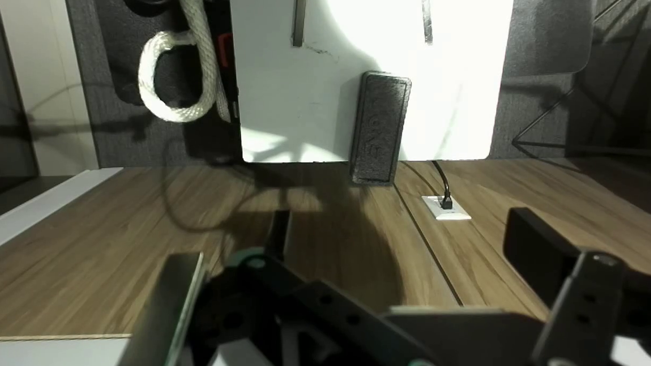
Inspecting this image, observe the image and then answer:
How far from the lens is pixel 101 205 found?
110.0 centimetres

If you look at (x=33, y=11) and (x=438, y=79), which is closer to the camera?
(x=438, y=79)

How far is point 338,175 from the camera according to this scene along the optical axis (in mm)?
1325

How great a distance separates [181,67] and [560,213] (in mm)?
969

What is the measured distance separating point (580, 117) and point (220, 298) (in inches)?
67.63

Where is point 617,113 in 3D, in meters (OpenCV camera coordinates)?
(1.109, -0.263, 1.475)

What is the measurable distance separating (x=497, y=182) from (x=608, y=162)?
0.53 m

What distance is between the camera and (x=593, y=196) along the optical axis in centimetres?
111.4

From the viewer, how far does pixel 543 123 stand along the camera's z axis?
1.49m

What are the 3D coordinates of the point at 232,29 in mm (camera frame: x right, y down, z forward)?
(-103, -170, 435)

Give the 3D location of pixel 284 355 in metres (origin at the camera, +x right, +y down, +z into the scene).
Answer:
(-0.010, 0.043, 0.099)

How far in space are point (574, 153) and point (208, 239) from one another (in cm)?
141.2

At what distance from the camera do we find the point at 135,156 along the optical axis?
55.52 inches

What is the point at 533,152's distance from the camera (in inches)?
59.77

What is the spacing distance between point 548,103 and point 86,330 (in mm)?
1571

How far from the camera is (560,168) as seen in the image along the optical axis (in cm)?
136.1

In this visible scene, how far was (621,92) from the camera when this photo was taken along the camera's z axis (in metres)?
1.45

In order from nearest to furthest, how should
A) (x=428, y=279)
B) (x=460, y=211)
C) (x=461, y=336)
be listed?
(x=461, y=336)
(x=428, y=279)
(x=460, y=211)

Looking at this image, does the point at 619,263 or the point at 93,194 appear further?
the point at 93,194

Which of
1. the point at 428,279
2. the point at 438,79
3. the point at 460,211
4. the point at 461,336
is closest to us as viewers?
the point at 461,336

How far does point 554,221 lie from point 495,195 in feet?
0.64

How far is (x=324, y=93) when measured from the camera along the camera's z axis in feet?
1.48

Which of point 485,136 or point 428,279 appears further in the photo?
point 428,279
